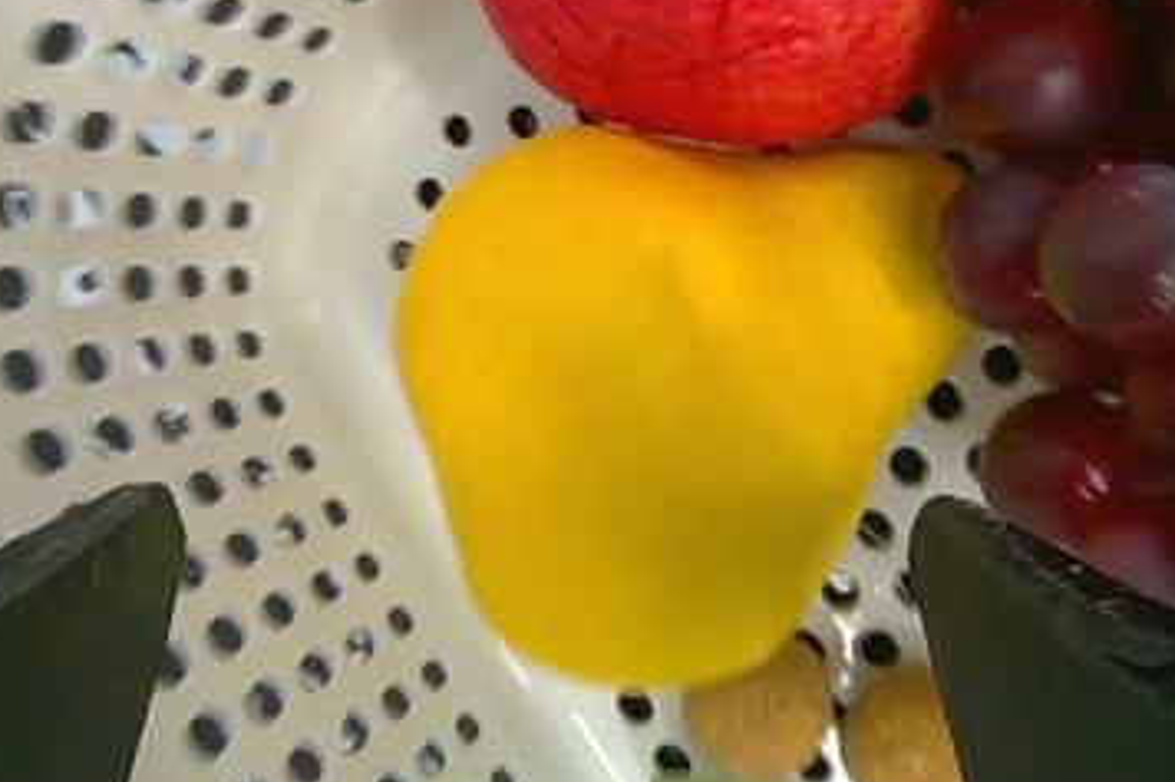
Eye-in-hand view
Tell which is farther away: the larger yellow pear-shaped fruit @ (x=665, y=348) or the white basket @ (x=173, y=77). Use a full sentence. Of the larger yellow pear-shaped fruit @ (x=665, y=348) and the white basket @ (x=173, y=77), the more distant from the viewpoint is the white basket.
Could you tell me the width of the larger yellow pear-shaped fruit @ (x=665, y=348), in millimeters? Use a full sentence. To grasp the larger yellow pear-shaped fruit @ (x=665, y=348), the gripper must open about 65 mm.
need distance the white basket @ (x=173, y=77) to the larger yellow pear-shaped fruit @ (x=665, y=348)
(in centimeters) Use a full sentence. The straight-line distance between the white basket @ (x=173, y=77) and the larger yellow pear-shaped fruit @ (x=665, y=348) is 9.0 cm.
